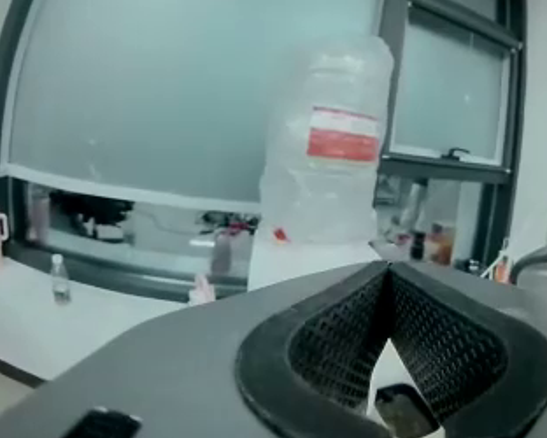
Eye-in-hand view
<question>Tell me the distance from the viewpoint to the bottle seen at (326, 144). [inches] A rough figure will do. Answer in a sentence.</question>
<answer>Judging by eye, the bottle seen at (326, 144) is 19 inches from the camera.</answer>
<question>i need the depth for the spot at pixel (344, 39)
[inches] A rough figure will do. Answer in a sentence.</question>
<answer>The camera sees the spot at pixel (344, 39) at a depth of 17 inches.</answer>
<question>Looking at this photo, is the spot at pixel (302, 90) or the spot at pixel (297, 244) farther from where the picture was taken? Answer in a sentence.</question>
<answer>Comparing how far the spot at pixel (302, 90) and the spot at pixel (297, 244) are from the camera, the farther is the spot at pixel (297, 244).</answer>
